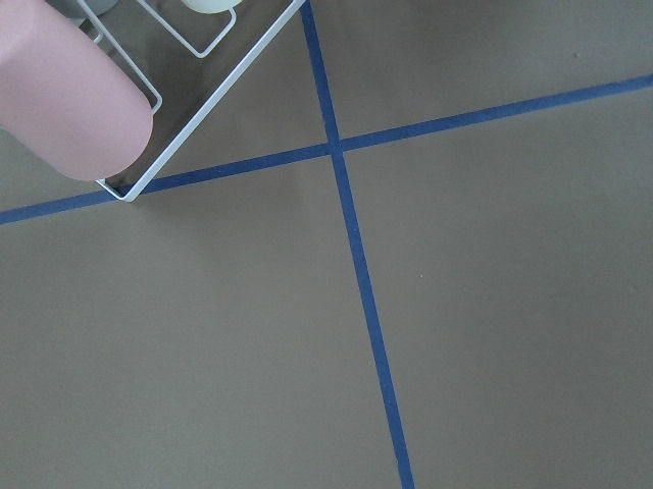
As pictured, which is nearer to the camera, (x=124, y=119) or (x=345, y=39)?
(x=124, y=119)

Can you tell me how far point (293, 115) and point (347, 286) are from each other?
0.14 m

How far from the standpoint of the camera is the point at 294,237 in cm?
37.8

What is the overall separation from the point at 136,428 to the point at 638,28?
1.690 ft

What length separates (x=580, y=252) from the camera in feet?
1.23

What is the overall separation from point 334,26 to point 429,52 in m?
0.08

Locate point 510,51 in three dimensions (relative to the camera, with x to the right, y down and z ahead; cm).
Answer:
(14.8, -15.8, 38.2)

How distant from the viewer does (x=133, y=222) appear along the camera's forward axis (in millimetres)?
380

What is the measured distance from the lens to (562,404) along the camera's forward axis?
0.37 meters

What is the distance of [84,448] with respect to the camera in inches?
14.70

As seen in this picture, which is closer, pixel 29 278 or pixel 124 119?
pixel 124 119

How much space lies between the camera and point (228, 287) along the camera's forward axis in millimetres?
377

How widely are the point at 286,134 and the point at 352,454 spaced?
259mm

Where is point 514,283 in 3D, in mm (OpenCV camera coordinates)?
(148, 29, 375)

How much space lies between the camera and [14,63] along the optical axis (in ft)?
0.76

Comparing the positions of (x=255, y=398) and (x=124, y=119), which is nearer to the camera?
(x=124, y=119)

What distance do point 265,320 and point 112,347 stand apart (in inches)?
4.85

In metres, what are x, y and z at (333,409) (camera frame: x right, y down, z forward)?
(0.005, 0.127, 0.373)

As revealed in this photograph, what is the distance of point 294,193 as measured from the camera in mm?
379

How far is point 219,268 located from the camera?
1.239ft

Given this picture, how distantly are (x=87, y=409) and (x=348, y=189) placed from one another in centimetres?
27.0
